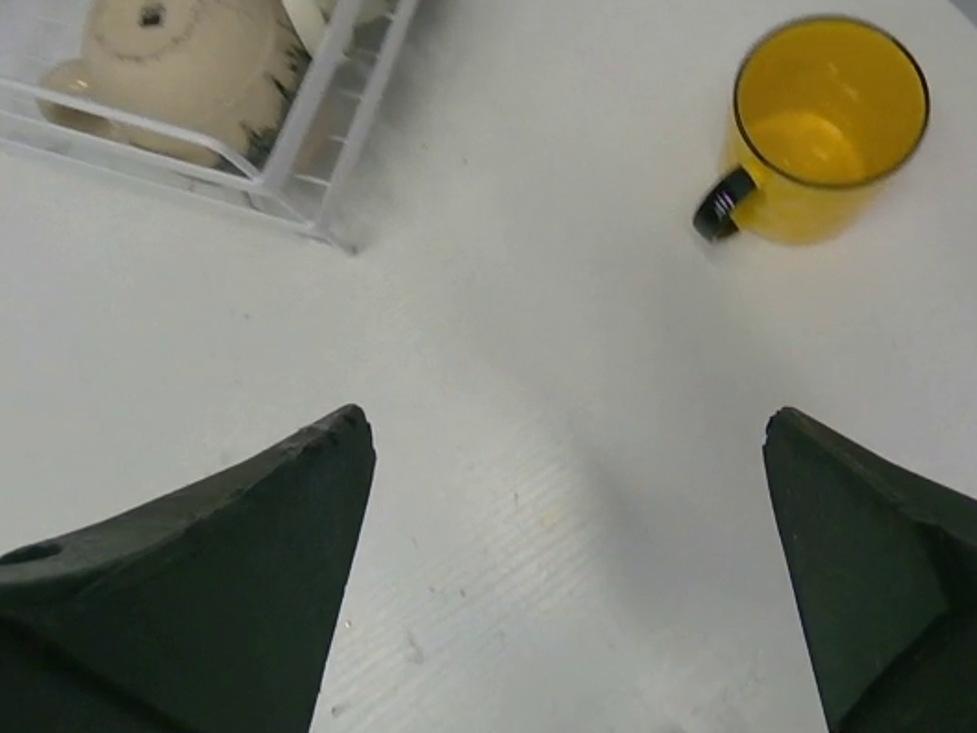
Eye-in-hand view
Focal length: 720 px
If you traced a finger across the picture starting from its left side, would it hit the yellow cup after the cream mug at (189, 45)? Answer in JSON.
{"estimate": "yes"}
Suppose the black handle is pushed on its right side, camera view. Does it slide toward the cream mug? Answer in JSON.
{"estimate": "yes"}
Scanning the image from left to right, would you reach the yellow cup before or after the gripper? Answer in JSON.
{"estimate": "after"}
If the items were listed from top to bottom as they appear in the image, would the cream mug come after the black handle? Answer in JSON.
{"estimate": "no"}
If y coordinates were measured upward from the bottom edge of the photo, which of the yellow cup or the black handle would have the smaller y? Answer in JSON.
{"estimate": "the black handle"}
